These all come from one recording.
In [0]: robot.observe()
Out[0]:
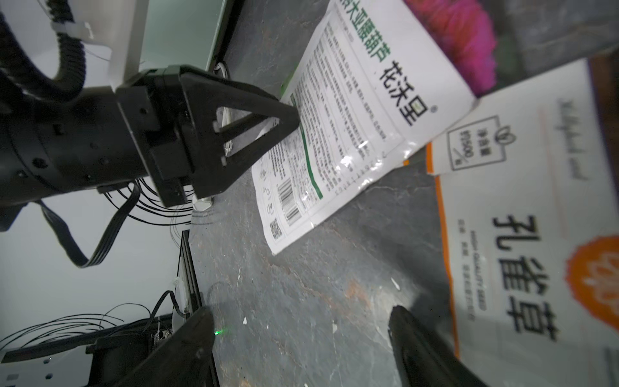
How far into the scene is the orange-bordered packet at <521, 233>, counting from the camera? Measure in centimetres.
about 6.8 cm

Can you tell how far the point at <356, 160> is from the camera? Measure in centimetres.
about 12.0 cm

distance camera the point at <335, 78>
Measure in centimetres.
about 13.3 cm

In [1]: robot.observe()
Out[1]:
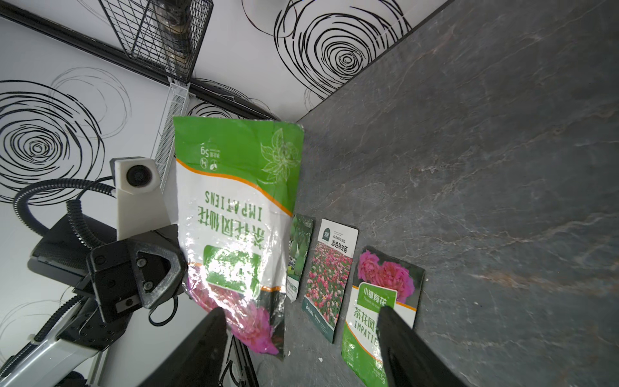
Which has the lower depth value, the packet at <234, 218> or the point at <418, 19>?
the packet at <234, 218>

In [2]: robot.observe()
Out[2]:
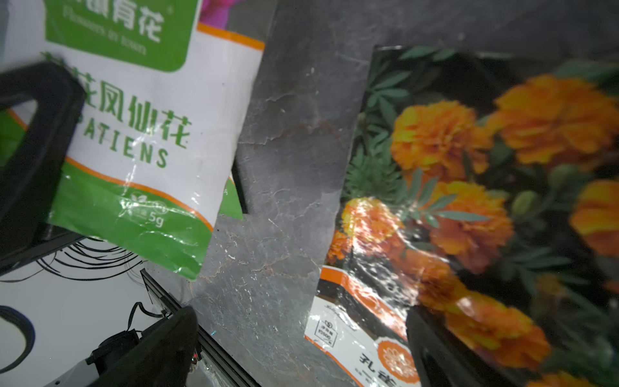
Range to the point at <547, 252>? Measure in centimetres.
about 6.7 cm

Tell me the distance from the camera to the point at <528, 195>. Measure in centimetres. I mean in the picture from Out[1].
about 17.8 cm

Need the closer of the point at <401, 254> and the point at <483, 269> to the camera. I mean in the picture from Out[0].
the point at <483, 269>

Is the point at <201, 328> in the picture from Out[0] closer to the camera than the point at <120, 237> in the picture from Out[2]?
yes

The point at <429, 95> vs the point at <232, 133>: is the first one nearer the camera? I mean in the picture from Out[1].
no

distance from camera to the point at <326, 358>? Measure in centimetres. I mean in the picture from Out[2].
about 16.4 cm

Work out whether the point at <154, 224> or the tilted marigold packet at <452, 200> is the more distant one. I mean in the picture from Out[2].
the point at <154, 224>

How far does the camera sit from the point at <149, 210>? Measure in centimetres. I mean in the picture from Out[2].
about 10.3 cm

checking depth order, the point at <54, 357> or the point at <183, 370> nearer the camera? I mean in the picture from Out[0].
the point at <183, 370>

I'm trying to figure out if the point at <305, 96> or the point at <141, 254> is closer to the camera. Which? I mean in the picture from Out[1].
the point at <141, 254>

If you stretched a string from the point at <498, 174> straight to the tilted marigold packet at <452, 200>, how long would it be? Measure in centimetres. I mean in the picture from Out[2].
about 1.5 cm

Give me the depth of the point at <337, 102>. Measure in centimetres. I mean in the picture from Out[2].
about 10.3 cm

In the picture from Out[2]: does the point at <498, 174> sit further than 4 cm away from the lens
yes

